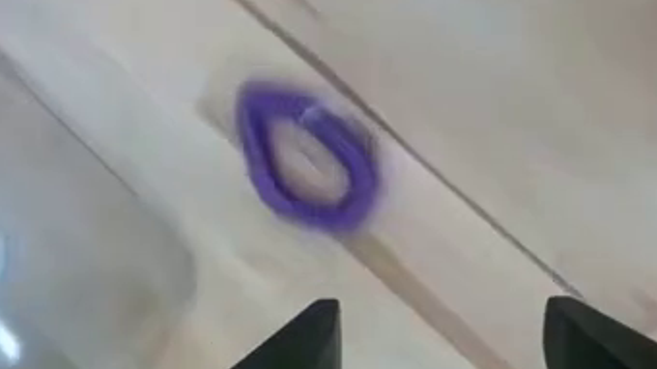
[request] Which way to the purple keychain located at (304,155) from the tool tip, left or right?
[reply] Relative to the gripper, the purple keychain located at (304,155) is on the left.
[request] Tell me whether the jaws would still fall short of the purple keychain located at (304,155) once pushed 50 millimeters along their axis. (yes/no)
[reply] yes
